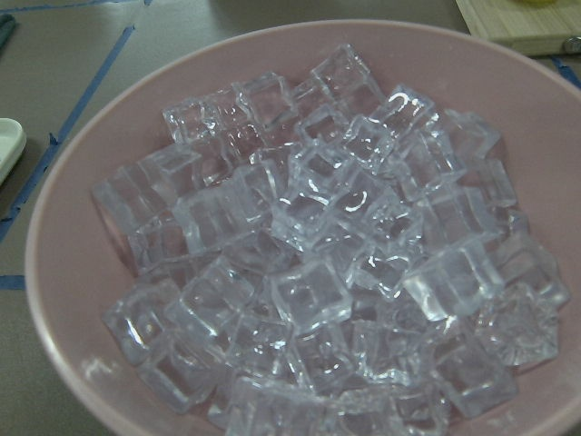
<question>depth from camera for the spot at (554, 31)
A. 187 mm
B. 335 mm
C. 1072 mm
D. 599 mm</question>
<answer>B.</answer>
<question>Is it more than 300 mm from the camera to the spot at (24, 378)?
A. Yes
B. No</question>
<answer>B.</answer>
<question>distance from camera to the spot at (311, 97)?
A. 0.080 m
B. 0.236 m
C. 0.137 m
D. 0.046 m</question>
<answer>B.</answer>
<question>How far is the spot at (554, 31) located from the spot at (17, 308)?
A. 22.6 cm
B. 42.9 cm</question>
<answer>B.</answer>
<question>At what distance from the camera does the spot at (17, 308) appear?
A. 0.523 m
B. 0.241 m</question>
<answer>B.</answer>
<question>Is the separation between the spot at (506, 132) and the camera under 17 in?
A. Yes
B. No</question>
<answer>A.</answer>
